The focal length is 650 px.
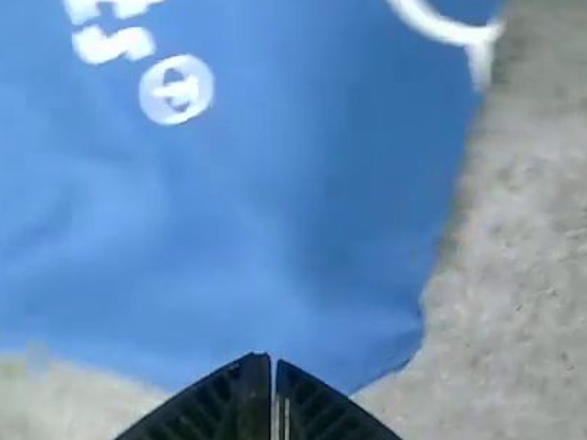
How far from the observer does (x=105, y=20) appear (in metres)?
0.148

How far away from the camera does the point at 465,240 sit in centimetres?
17.3

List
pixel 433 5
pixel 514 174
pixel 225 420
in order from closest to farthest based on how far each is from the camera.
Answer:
pixel 225 420 → pixel 433 5 → pixel 514 174

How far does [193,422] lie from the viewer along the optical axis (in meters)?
0.109

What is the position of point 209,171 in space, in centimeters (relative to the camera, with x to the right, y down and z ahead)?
(-2.1, -1.2, 16.2)

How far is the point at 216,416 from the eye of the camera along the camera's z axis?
0.111m

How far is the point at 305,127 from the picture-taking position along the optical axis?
0.512ft

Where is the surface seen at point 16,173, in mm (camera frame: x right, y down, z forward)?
(-69, -11, 167)

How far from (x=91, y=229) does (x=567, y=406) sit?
15.6cm

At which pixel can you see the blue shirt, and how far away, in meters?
(131, 183), 0.162 meters

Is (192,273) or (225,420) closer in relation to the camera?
(225,420)

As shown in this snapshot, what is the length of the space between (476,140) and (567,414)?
0.106 metres

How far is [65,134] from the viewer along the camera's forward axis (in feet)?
0.531

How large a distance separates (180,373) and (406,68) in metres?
0.112

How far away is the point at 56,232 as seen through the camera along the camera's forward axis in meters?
0.174

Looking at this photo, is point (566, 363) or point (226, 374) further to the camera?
point (566, 363)

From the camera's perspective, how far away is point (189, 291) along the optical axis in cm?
17.2
